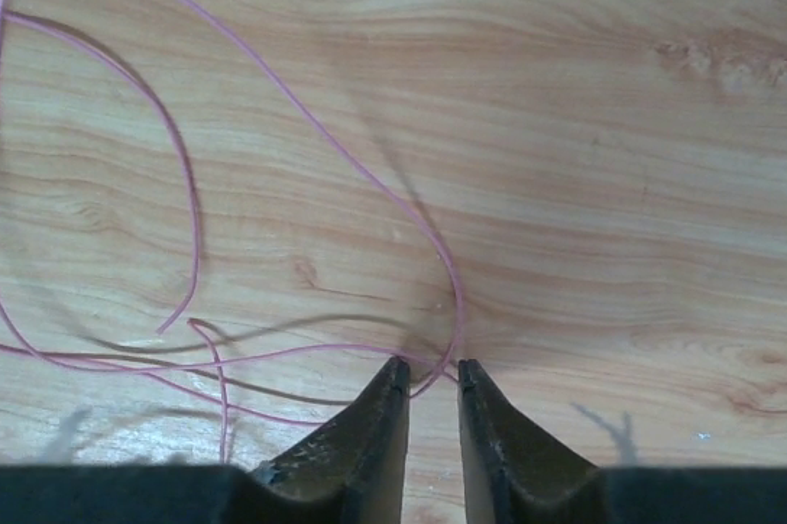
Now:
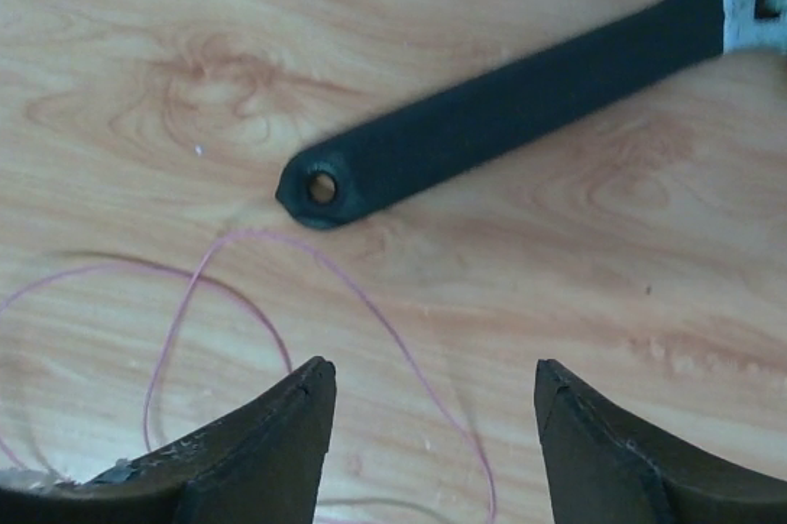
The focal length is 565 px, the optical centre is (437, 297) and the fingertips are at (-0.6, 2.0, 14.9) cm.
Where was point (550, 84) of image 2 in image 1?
out of view
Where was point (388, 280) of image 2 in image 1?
out of view
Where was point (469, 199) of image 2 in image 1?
out of view
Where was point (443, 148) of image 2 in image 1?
out of view
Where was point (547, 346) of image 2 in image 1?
[534, 69]
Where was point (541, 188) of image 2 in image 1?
out of view
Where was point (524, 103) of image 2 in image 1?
out of view
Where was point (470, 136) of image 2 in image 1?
out of view
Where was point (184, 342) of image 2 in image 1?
[52, 121]
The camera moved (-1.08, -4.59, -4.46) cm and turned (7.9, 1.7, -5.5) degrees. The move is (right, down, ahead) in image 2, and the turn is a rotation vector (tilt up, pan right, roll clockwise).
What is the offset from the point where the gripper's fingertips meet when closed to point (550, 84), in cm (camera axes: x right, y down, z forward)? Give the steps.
Match in image 1: out of view, so can't triangulate
Estimated depth ≈ 15.3 cm
Right of the camera = (x − centre x) × depth / focal length = (550 − 437) × 15.3 / 565 = 3.1 cm
Down from the camera = (y − centre y) × depth / focal length = (84 − 297) × 15.3 / 565 = -5.8 cm
Offset = (right, down, depth) − fingertips = (3.1, -5.8, 15.3) − (-0.6, 2.0, 14.9) = (3.7, -7.8, 0.4) cm
Between the fingers? no
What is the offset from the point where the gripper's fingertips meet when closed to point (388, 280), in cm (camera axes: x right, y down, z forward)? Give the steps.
Match in image 1: out of view, so can't triangulate
Estimated depth ≈ 17.3 cm
Right of the camera = (x − centre x) × depth / focal length = (388 − 437) × 17.3 / 565 = -1.5 cm
Down from the camera = (y − centre y) × depth / focal length = (280 − 297) × 17.3 / 565 = -0.5 cm
Offset = (right, down, depth) − fingertips = (-1.5, -0.5, 17.3) − (-0.6, 2.0, 14.9) = (-0.9, -2.5, 2.4) cm
Between the fingers? no
